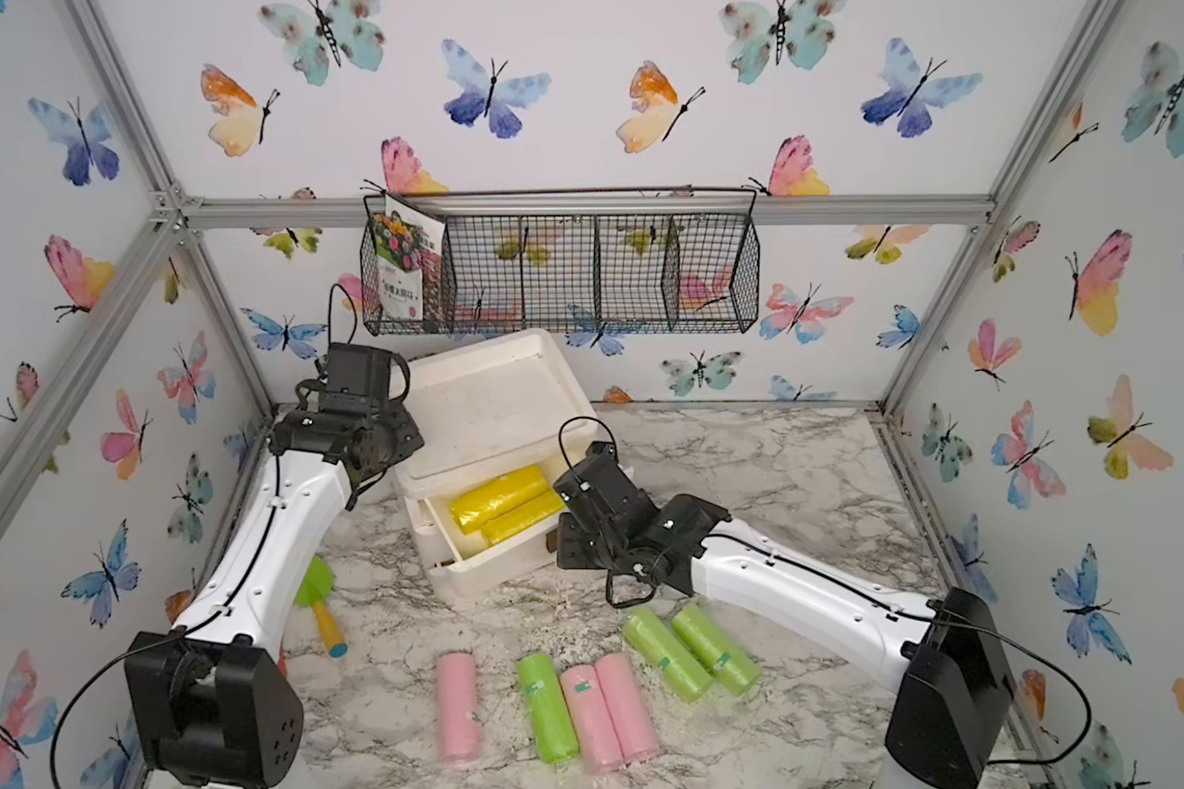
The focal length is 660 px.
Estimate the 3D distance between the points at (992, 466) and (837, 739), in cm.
48.4
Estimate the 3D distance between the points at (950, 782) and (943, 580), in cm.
63.8
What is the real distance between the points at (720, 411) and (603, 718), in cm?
63.5
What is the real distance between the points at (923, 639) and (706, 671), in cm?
44.0
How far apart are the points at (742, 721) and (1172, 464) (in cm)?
55.5
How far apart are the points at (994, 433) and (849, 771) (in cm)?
54.2
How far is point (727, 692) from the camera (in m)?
0.89
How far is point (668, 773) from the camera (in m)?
0.82
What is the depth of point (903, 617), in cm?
47.6
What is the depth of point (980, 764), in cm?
46.2
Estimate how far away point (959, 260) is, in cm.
101.7
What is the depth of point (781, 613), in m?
0.52
